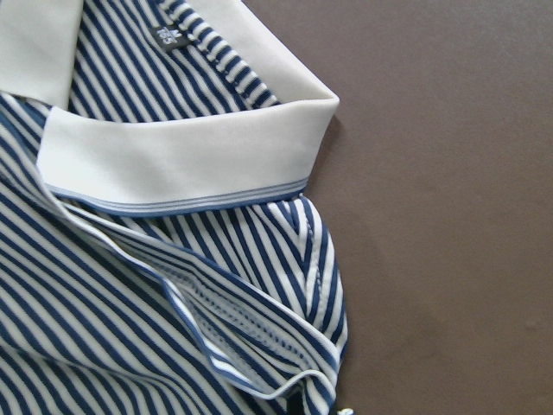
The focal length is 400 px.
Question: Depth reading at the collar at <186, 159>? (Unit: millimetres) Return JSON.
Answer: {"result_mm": 175}

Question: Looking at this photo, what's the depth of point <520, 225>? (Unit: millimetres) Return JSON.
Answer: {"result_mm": 169}

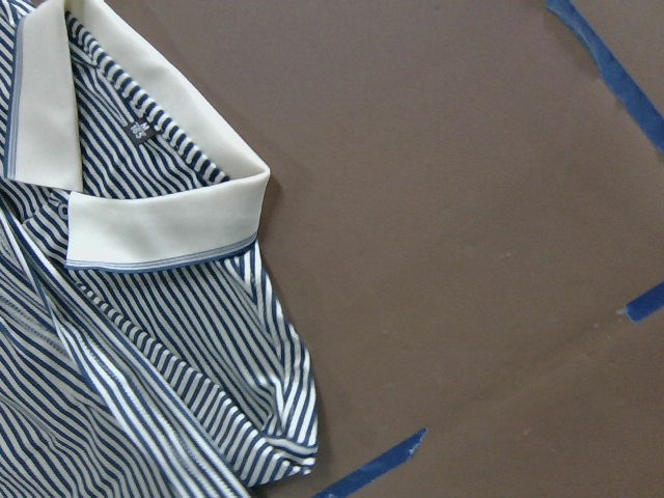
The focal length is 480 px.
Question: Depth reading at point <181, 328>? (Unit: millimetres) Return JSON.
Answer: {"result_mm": 298}

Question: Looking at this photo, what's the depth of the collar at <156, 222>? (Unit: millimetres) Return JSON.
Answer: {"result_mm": 286}

